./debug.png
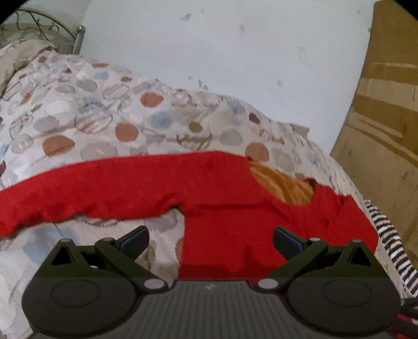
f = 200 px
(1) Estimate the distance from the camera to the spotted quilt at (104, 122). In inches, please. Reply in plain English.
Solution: Looks like 14 inches.
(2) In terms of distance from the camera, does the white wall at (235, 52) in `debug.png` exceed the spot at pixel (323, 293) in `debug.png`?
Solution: Yes
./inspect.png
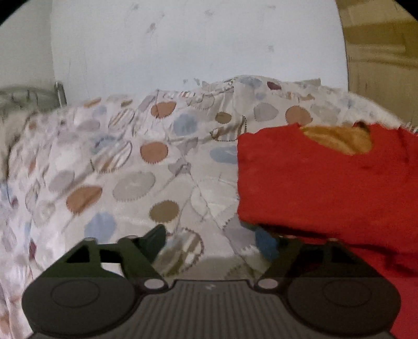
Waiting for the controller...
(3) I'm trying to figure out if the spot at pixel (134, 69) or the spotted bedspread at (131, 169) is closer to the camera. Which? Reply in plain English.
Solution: The spotted bedspread at (131, 169) is the nearer one.
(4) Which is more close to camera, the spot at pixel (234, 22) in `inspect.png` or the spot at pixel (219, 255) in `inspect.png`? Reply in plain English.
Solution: The spot at pixel (219, 255) in `inspect.png`.
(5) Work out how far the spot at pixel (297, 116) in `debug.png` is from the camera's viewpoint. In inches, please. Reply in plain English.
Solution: The depth is 49 inches.
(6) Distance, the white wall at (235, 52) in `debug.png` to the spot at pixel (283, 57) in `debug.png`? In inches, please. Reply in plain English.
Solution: That's roughly 13 inches.
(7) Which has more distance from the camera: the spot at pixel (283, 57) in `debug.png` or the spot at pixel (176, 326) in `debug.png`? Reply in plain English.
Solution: Probably the spot at pixel (283, 57) in `debug.png`.
